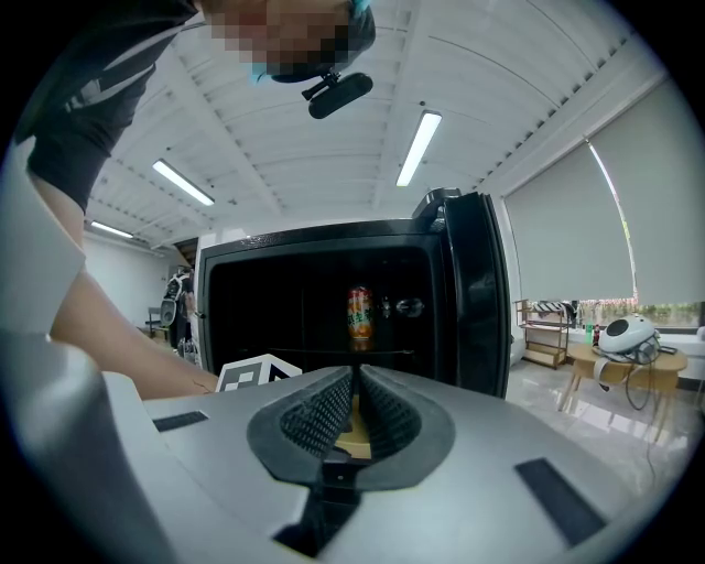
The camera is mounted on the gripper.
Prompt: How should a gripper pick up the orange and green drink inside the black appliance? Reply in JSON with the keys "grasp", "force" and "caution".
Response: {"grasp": "close the jaws around the sides of its body", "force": "gentle but firm", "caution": "keep it upright and avoid bumping the appliance's walls or door"}

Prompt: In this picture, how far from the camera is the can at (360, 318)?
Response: approximately 0.35 meters

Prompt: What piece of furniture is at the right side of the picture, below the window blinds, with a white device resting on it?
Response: A wooden table

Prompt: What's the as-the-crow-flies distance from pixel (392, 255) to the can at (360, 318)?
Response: approximately 0.19 meters

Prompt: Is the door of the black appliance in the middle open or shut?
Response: The door of the black appliance is open.

